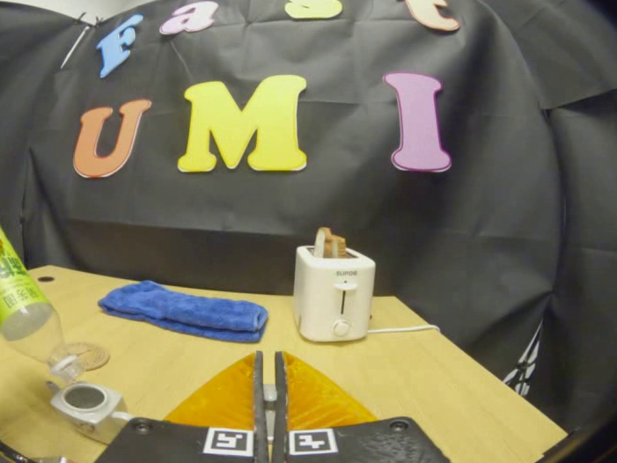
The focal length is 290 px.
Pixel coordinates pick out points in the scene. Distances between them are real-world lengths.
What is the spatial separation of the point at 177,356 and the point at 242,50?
918mm

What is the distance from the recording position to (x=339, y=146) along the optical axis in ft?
2.17

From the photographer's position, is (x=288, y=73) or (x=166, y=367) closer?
(x=166, y=367)

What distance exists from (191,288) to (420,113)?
31.26 inches

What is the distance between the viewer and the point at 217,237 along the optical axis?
69.1cm

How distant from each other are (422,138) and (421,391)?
593mm

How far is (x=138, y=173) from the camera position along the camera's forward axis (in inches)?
27.38

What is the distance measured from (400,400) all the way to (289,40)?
3.264 feet

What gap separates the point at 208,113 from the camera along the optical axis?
0.69 meters

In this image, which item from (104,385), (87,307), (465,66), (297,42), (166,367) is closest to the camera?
(104,385)

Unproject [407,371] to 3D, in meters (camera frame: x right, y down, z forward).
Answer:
(0.157, 0.239, 0.361)

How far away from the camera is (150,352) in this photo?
35.7cm

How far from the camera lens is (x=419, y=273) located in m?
0.67

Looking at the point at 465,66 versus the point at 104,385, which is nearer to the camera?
the point at 104,385

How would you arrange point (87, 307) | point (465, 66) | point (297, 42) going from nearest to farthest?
point (87, 307)
point (465, 66)
point (297, 42)

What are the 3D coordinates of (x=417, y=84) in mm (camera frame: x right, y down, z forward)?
(297, -425, 595)

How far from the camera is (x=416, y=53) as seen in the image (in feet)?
1.97

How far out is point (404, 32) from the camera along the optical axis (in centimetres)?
60.4

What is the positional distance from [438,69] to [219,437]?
86.7 centimetres

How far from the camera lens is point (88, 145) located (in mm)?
698

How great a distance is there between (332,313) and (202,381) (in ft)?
0.80

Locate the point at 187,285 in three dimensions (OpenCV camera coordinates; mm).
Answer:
(-327, 172, 709)
